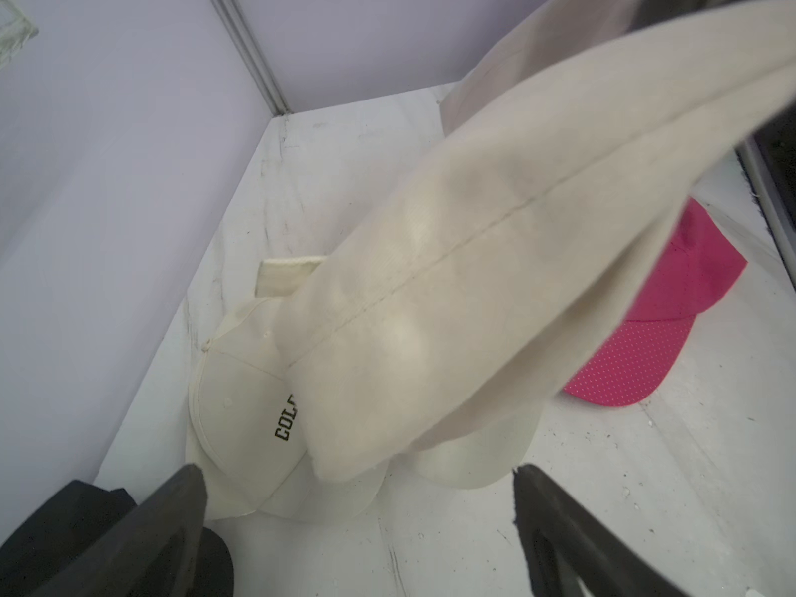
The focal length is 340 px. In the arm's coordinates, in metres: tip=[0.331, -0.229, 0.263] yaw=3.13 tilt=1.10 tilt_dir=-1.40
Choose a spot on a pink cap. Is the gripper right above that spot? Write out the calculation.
Pink cap: at (700, 264)
Where the gripper would land: (463, 520)
Gap right in the picture ≈ 0.231 m
Gap up in the picture ≈ 0.166 m
Picture right, in the arm's axes = (cos(yaw), sin(yaw)) = (cos(3.13), sin(3.13)) = (-1.000, 0.012)
Picture up, in the arm's axes = (-sin(yaw), cos(yaw)) = (-0.012, -1.000)
Move = gap right × picture right + gap up × picture up = 0.231 × (-1.000, 0.012) + 0.166 × (-0.012, -1.000) = (-0.233, -0.163) m
Goal = tip + move = (0.331, -0.229) + (-0.233, -0.163) = (0.098, -0.392) m
Length of the move = √((-0.233)² + (-0.163)²) = 0.284 m
Lined up (within 0.02 m)? 0.284 ≥ 0.02, so no
